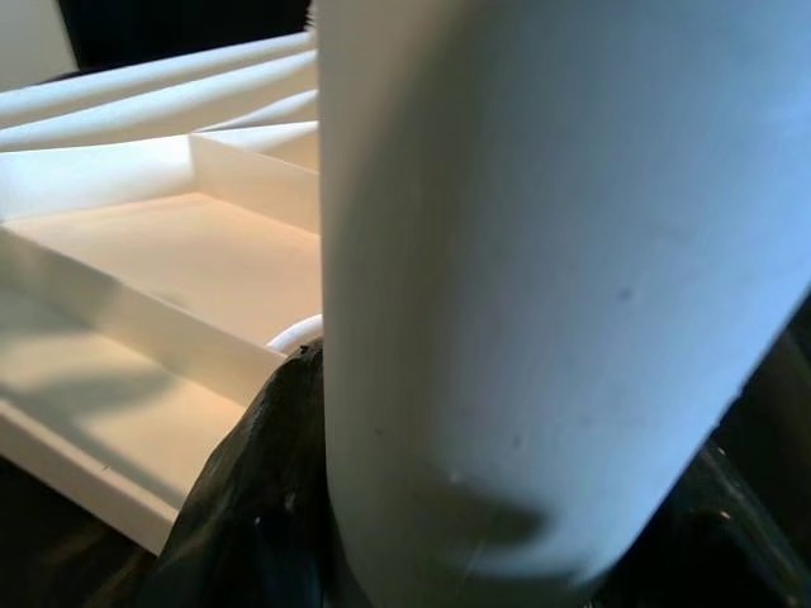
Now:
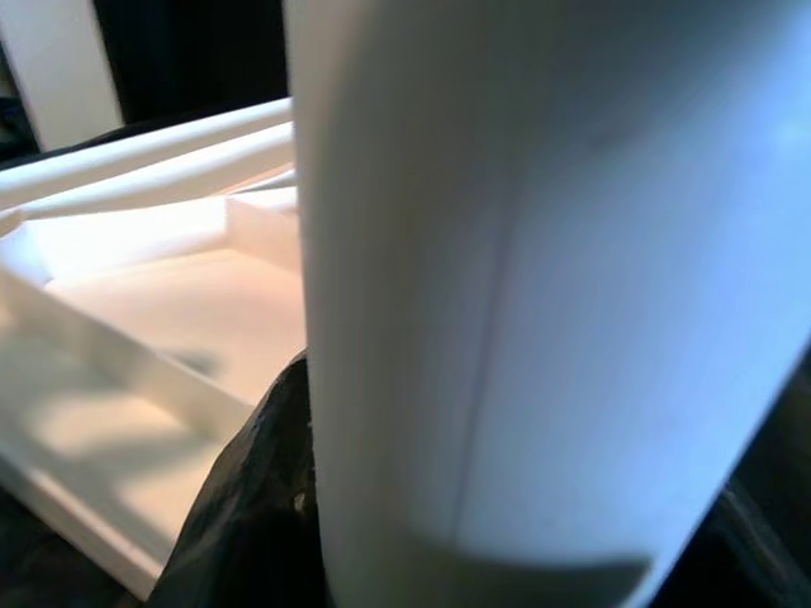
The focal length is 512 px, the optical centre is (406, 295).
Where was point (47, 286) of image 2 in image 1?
[6, 226]
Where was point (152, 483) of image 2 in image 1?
[116, 416]
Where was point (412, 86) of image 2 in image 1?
out of view
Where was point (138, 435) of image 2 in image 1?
[101, 370]
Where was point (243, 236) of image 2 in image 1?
[212, 178]
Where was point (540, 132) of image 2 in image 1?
out of view
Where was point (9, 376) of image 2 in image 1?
out of view
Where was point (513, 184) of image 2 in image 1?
out of view
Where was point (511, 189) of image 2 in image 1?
out of view
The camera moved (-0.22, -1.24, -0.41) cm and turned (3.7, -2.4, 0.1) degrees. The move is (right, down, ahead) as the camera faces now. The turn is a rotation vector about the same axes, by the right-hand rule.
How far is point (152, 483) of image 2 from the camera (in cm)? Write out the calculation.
In image 1: (116, 416)
Lens distortion: small
Without the rotation = (116, 416) rotated by (-3.7, 2.4, -0.1) degrees = (139, 449)
Parallax in y = 449 - 483 = -34 px
Pixels from centre = 449 - 295 = 154 px
Depth = (focal length · move down - pixels from centre · move ahead) / parallax = (512 · (-1.24) - 154 · (-0.41)) / (-34) = (-634.88 - (-63.14)) / (-34) = -571.74 / (-34) = 16.8 cm
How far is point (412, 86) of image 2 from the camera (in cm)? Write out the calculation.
In image 1: out of view, so can't triangulate
Estimated depth ≈ 4.6 cm
